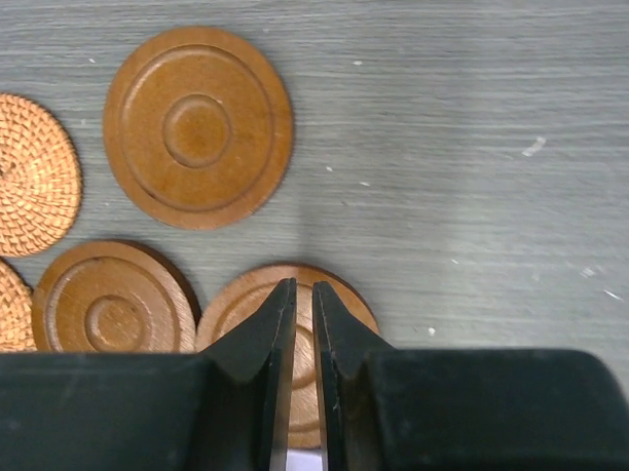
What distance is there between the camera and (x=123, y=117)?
22.5cm

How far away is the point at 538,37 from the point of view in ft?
0.666

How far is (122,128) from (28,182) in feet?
0.240

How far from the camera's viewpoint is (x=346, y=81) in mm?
217

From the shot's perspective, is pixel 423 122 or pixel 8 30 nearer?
pixel 423 122

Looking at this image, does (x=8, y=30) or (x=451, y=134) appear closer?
(x=451, y=134)

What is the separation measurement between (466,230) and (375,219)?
49mm

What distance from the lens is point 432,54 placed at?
210mm

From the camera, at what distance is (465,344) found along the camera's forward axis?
0.729 feet

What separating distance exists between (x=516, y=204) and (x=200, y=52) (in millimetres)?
187

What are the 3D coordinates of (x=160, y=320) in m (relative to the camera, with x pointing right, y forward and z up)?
(-0.093, 0.241, -0.051)

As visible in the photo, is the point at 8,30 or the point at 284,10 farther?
the point at 8,30

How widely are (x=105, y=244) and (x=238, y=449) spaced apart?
0.697ft

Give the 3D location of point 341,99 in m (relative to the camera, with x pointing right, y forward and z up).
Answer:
(0.015, 0.218, 0.074)

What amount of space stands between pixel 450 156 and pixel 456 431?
0.668 ft

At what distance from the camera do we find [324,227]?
228 mm

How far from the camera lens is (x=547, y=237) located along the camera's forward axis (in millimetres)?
214

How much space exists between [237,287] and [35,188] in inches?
5.48

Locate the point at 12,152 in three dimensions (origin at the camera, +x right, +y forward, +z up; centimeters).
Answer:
(-18.3, 24.0, 5.0)

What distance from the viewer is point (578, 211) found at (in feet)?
0.692

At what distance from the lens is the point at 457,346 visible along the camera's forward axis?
0.745 feet
